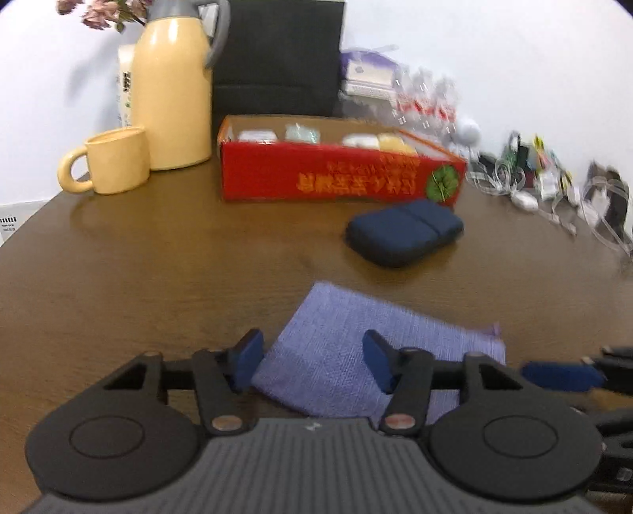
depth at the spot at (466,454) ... 4.5 cm
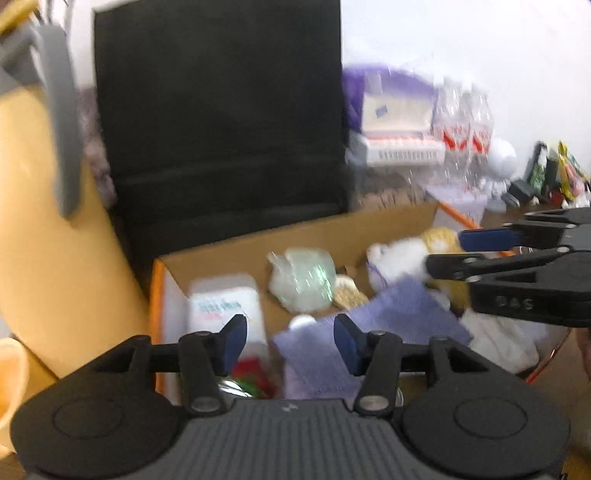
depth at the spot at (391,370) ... 7.3 cm
